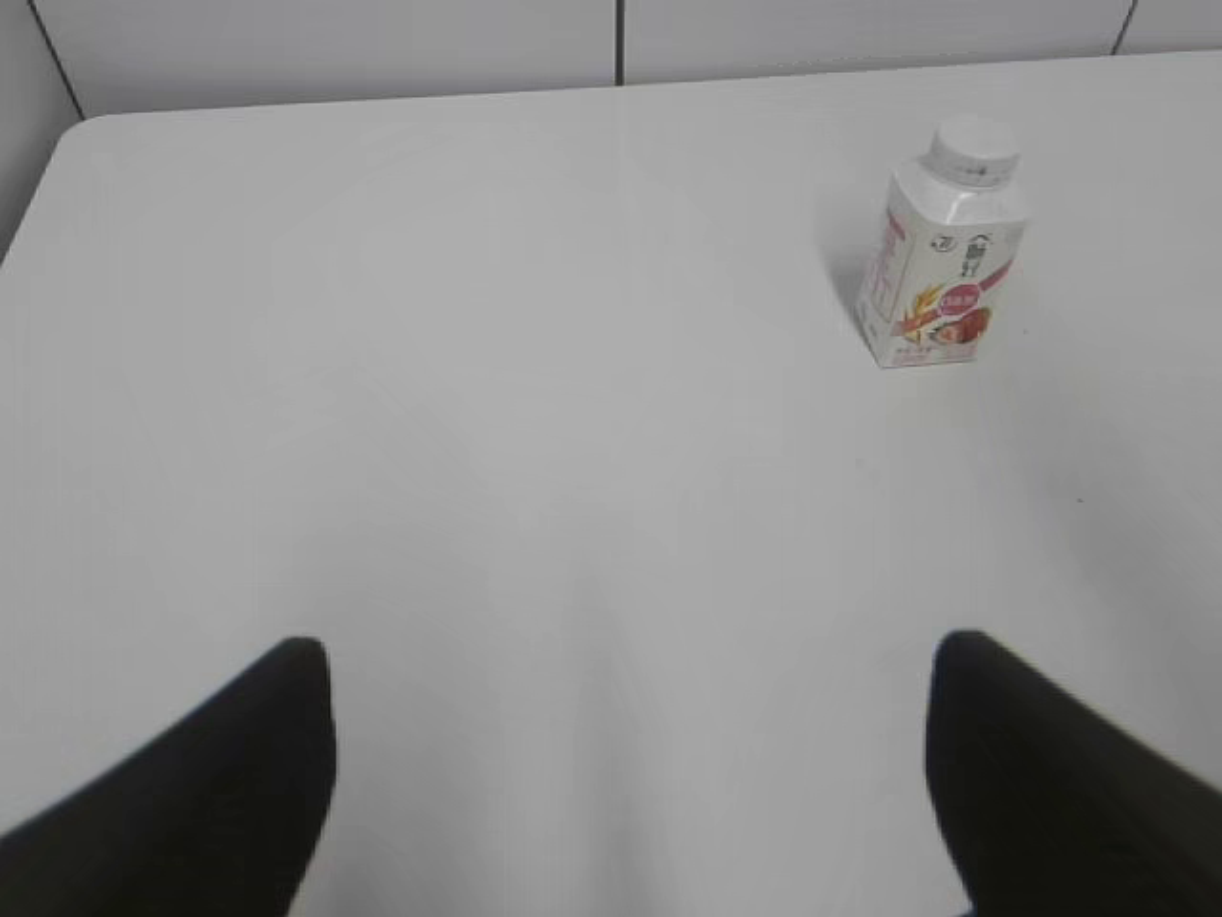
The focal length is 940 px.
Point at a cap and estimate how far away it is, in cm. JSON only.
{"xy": [972, 146], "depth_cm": 40.5}
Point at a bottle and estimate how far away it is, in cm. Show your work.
Location: (940, 268)
Edges: (911, 366), (981, 123)
Apparent span = sqrt((981 - 911)**2 + (366 - 123)**2) = 253 px
True span ~ 11.9 cm
Depth = focal length * true span / apparent span = 940 * 11.9 / 253 = 44.2 cm
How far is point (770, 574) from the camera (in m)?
0.403
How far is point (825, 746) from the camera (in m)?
0.351
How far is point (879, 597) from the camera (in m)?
0.392
